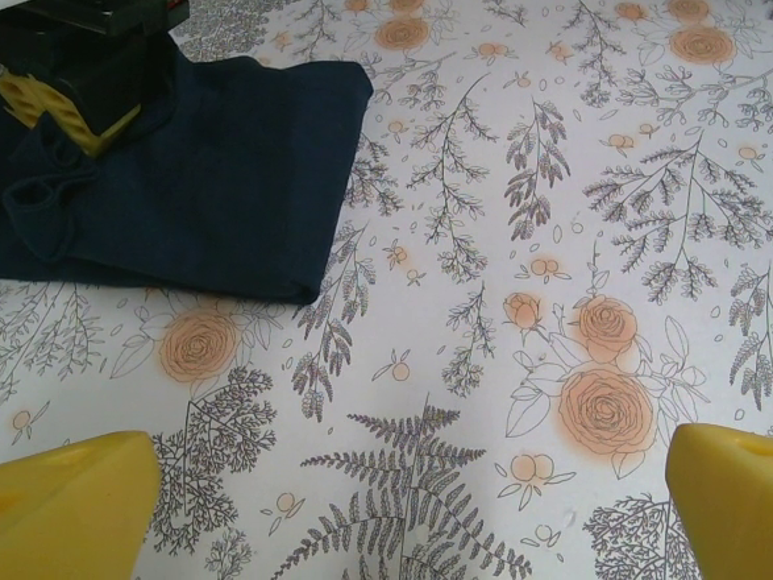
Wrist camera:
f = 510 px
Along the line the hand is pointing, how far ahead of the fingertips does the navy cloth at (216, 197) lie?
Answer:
Approximately 19.0cm.
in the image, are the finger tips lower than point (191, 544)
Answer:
No.
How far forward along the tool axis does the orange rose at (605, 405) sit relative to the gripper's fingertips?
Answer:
Approximately 10.2cm.
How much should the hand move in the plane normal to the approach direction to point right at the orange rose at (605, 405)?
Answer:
Right by 8.5cm; down by 7.8cm.
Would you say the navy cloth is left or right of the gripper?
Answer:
Left.
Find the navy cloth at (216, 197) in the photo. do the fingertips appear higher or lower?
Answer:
Lower.
